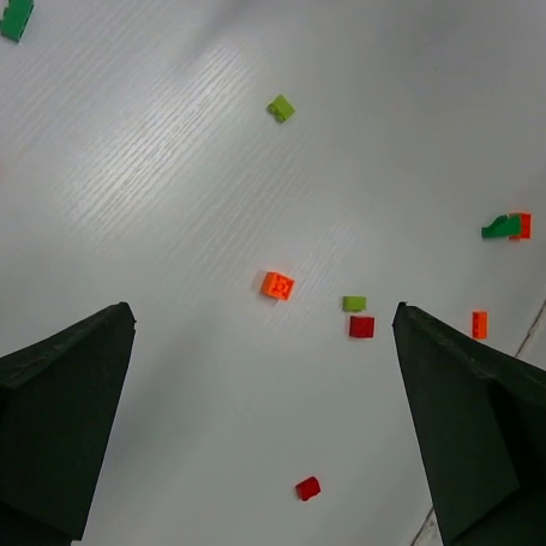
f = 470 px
Given that the dark green lego at pixel (18,11) won't move, must the orange lego at pixel (276,285) go left or right to reach it?
Left
The green brick at pixel (352,303) to the right of the gripper?
Yep
In the picture, would the dark green lego at pixel (18,11) be moved right or left to get to the light green lego at pixel (282,111)?
Right
Image-space vertical direction needed to move the dark green lego at pixel (18,11) onto the orange lego at pixel (276,285): up or down?
Down
